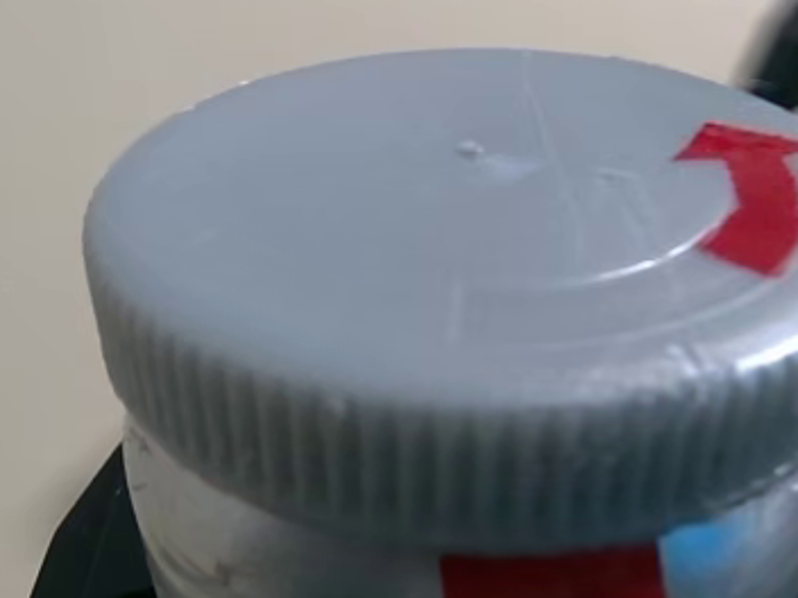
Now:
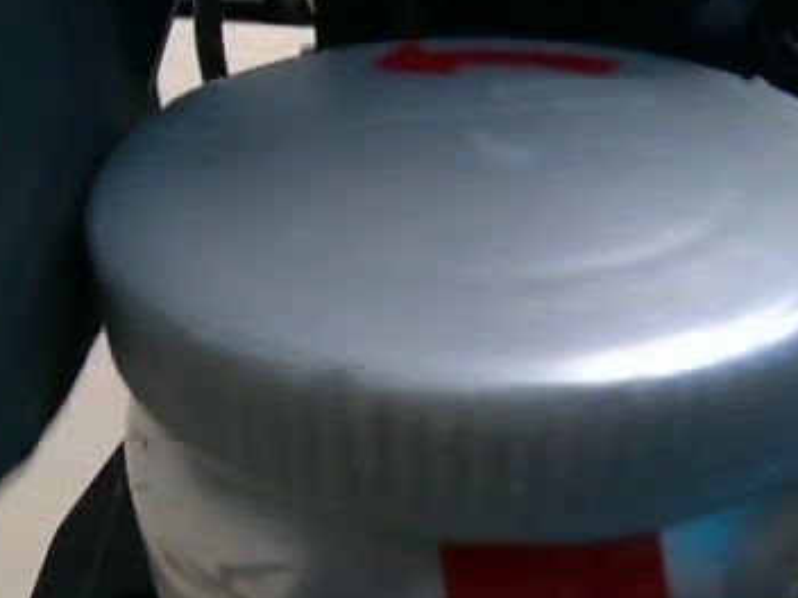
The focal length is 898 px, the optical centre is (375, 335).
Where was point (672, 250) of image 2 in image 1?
moved
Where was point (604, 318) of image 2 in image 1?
moved
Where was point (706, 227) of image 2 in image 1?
moved
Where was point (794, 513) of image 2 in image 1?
on the gripper
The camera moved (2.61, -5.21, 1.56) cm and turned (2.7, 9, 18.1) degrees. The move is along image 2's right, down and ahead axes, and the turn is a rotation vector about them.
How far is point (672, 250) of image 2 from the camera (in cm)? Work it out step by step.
In image 1: it moved, so can't triangulate
Depth by eye ≈ 6.0 cm
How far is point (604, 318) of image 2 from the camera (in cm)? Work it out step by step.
In image 1: it moved, so can't triangulate
Depth by eye ≈ 5.5 cm
